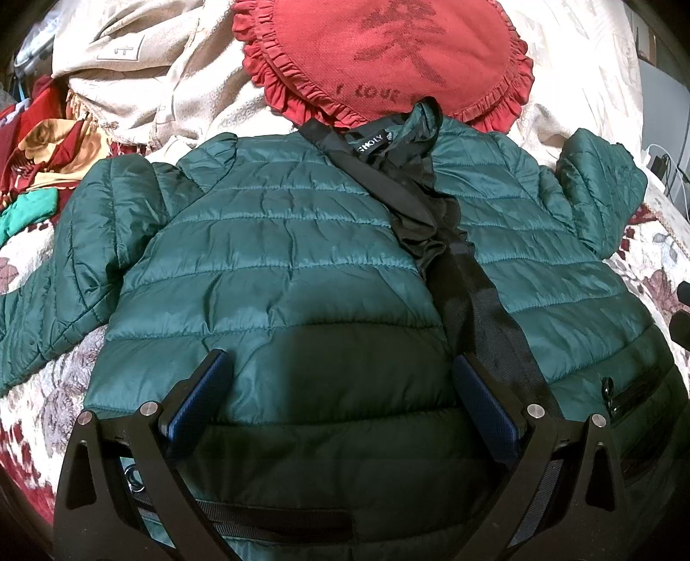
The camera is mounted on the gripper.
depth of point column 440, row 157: 10.6 inches.
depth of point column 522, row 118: 12.1 inches.
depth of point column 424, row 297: 5.9 inches.
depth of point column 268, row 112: 12.1 inches.
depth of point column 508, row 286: 5.8 inches.
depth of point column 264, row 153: 10.2 inches.
